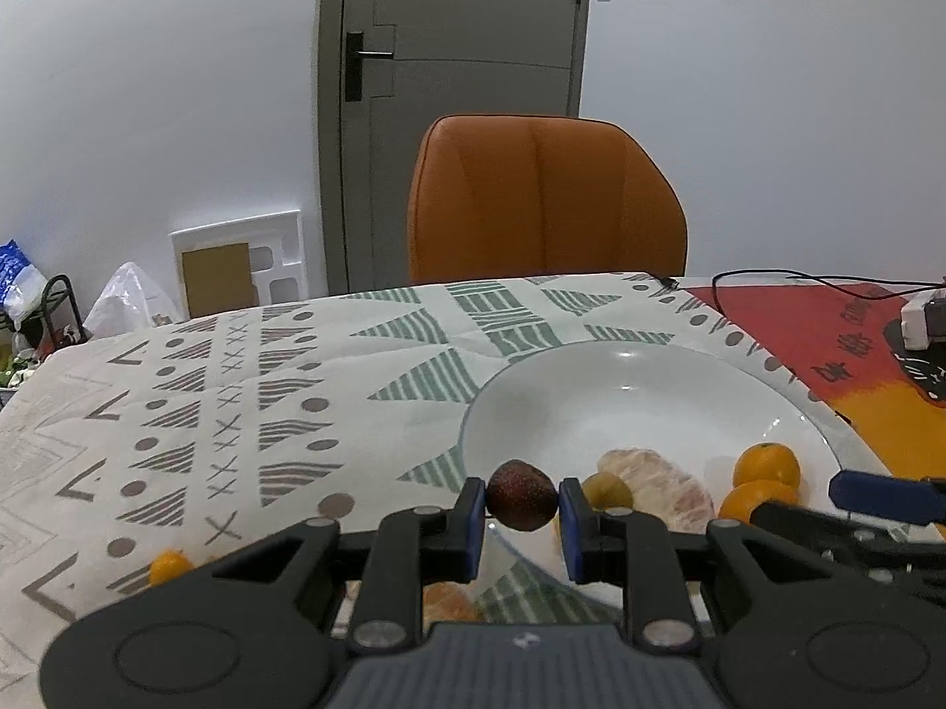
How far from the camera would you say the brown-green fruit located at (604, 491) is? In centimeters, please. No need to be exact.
22 cm
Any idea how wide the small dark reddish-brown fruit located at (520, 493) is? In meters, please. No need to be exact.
0.02 m
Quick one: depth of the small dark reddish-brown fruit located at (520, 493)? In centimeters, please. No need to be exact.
14 cm
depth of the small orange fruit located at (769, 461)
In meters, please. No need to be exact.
0.23 m
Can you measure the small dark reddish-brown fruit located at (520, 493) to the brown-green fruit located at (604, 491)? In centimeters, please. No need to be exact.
9 cm
